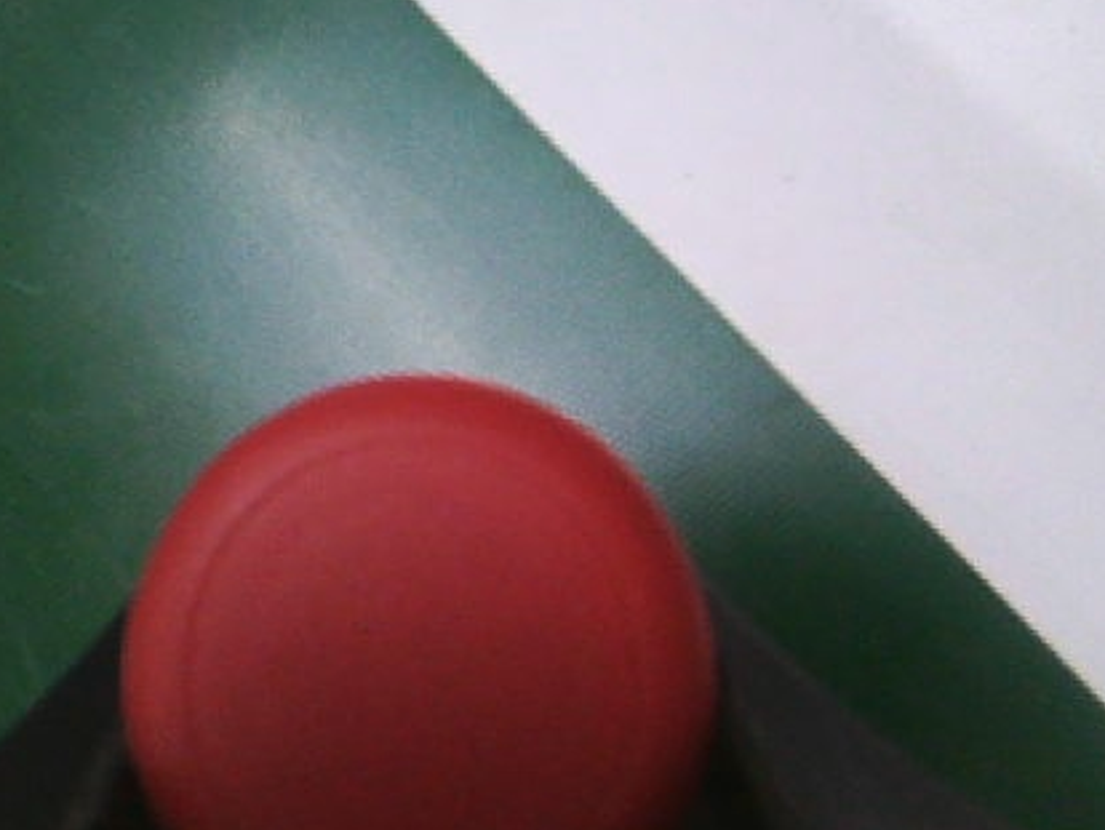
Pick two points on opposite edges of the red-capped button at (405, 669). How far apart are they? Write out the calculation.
True size: about 3.8 cm
Endpoints: (124, 669), (713, 669)
Apparent size = 713 - 124 = 589 px
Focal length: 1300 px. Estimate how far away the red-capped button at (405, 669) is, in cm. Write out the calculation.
Distance from the camera = focal length * true size / apparent size = 1300 * 3.8 / 589 = 8.4 cm
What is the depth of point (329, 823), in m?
0.079
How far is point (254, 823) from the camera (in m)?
0.080
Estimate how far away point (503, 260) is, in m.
0.160
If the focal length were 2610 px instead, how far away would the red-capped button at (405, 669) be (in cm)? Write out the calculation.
Distance from the camera = focal length * true size / apparent size = 2610 * 3.8 / 589 = 16.8 cm
